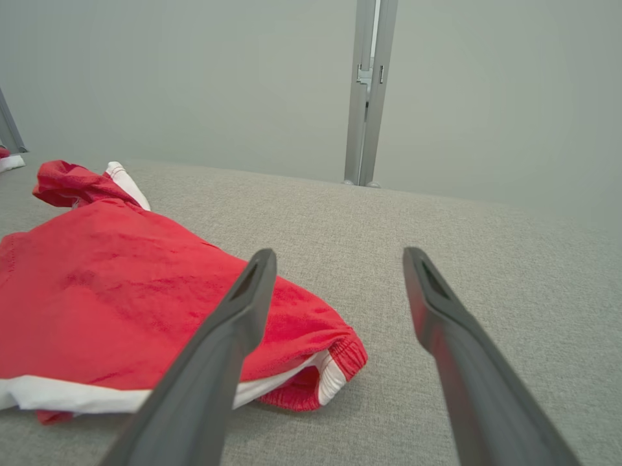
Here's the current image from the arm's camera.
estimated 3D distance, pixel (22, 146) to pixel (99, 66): 41 centimetres
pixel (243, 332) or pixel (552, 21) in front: pixel (243, 332)
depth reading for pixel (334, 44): 65 centimetres
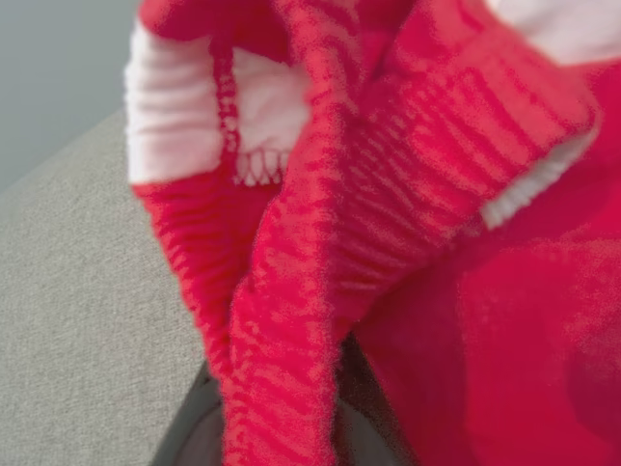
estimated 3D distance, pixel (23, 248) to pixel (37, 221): 2 centimetres
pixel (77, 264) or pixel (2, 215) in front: pixel (77, 264)
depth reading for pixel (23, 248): 30 centimetres
